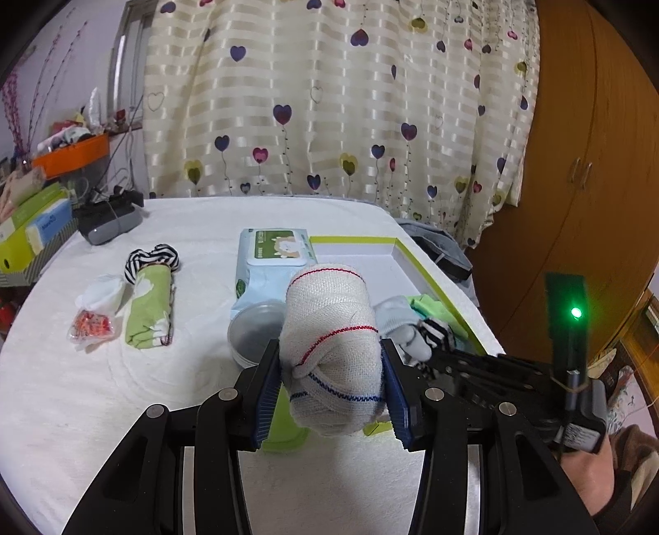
**Please check if the white cloth at [330, 353]'s width goes beyond 2 centimetres. Yes or no?**
yes

**What's the range from the camera to the white cloth at [330, 353] in centimeters? Digits only.**
9.1

**I'd like the distance from the camera to the light blue tissue pack at [271, 255]. In centimeters, please. Digits only.**
25.8

**Taking depth into account, what's the distance between the white cloth at [330, 353] and the green cloth at [147, 326] in centimeters? Digits only.**
21.7

